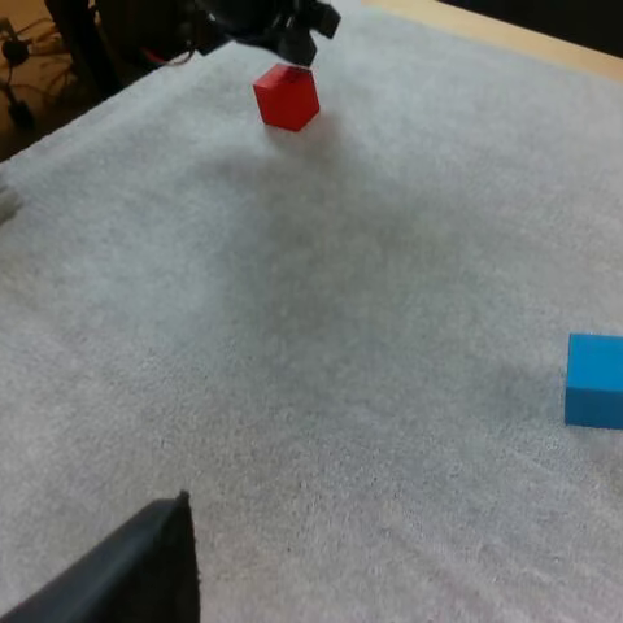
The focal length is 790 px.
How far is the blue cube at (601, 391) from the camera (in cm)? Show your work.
True size ≈ 5.3 cm
Opposite edges: (599, 426), (605, 337)
Apparent size = √((605 − 599)² + (426 − 337)²) = 89 px
Depth = focal length × true size ÷ apparent size = 790 × 5.3 ÷ 89 = 47.0 cm
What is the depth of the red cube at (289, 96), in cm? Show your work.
True size ≈ 5.2 cm
Opposite edges: (259, 104), (316, 90)
Apparent size = √((316 − 259)² + (104 − 90)²) = 59 px
Depth = focal length × true size ÷ apparent size = 790 × 5.2 ÷ 59 = 69.6 cm
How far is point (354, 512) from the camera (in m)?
0.456
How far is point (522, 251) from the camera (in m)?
0.580
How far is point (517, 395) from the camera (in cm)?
49.7
